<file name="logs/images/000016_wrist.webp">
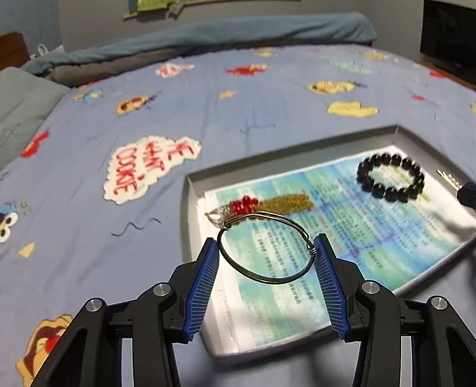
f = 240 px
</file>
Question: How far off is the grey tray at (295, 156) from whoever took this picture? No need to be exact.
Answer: 27 centimetres

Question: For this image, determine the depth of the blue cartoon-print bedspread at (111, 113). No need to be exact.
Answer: 54 centimetres

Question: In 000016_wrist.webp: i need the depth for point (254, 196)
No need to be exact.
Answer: 26 centimetres

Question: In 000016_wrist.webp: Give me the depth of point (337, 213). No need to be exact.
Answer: 23 centimetres

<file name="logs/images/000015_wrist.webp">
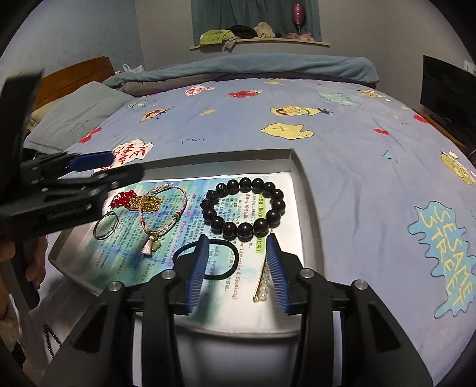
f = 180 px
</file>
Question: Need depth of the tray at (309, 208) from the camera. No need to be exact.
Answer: 15 centimetres

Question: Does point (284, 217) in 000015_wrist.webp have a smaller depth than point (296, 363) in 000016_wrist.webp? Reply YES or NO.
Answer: NO

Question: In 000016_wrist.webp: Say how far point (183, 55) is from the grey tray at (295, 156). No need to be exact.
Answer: 92 centimetres

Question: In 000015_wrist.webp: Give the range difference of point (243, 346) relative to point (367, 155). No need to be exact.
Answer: -14 centimetres

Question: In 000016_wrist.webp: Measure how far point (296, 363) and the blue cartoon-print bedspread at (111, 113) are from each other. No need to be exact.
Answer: 63 centimetres

